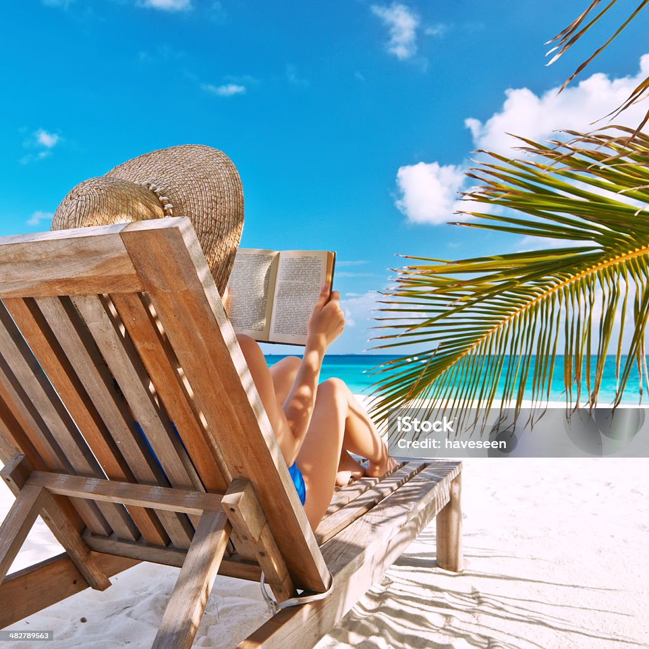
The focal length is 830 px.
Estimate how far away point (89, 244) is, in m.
1.192
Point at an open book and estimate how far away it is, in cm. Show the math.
Location: (277, 292)
Endpoints: (233, 326), (334, 253)
Size in pixels = √((334 − 233)² + (326 − 253)²) = 125 px
True size ≈ 26.6 cm
Depth = focal length × true size / size in pixels = 830 × 26.6 / 125 = 176.6 cm
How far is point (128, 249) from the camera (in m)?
1.164
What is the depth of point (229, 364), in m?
1.212
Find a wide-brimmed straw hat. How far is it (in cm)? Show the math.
Location: (167, 196)
Endpoints: (73, 189), (243, 208)
Size in pixels = √((243 − 73)² + (208 − 189)²) = 171 px
True size ≈ 37.1 cm
Depth = focal length × true size / size in pixels = 830 × 37.1 / 171 = 180.1 cm
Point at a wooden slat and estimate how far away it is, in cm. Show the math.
Location: (222, 381)
Endpoints: (149, 223), (318, 589)
Size in pixels = √((318 − 149)² + (589 − 223)²) = 403 px
True size ≈ 59.7 cm
Depth = focal length × true size / size in pixels = 830 × 59.7 / 403 = 123.0 cm
